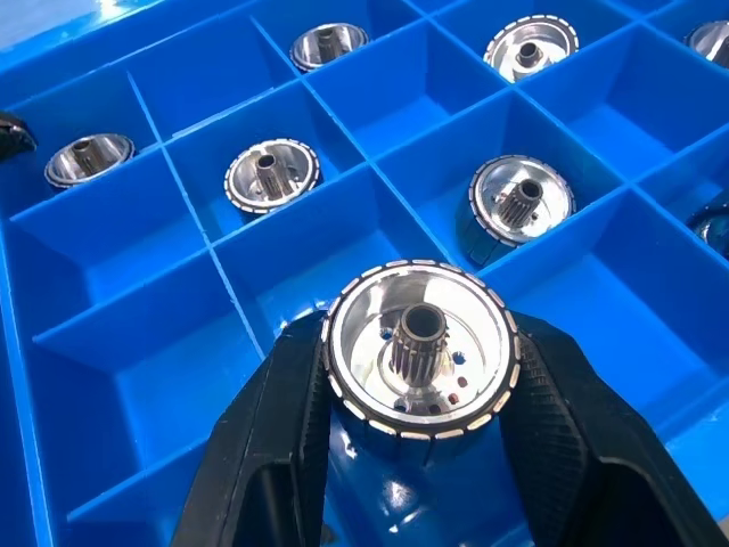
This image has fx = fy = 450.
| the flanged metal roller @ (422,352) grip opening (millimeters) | 35 |
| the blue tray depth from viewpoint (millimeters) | 129 |
